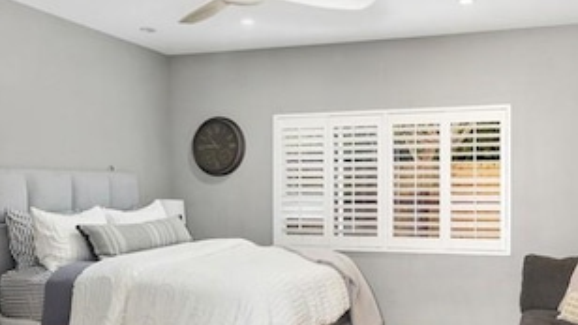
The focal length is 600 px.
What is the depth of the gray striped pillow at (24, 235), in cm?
384.4
